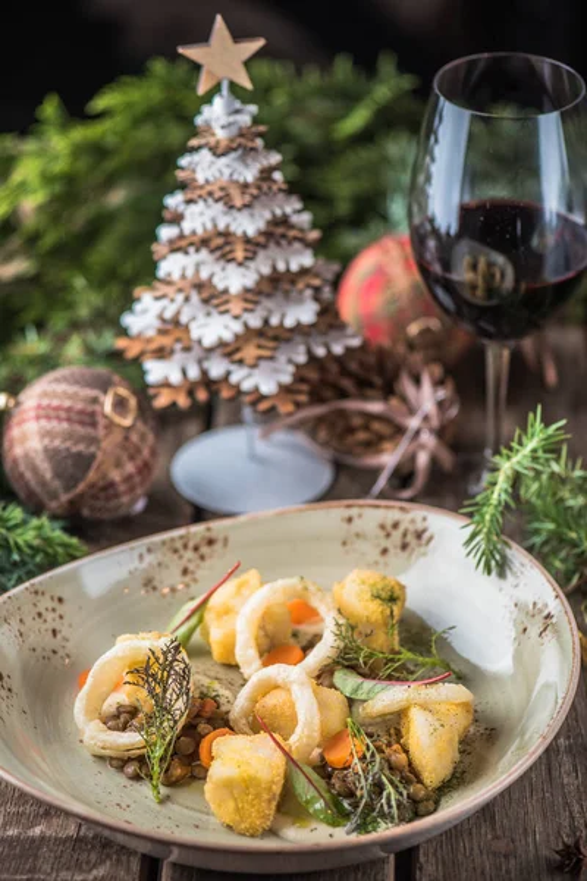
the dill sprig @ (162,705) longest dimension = 0.07 m
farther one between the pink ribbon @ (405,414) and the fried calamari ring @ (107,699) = The pink ribbon
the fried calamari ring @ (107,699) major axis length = 0.05 m
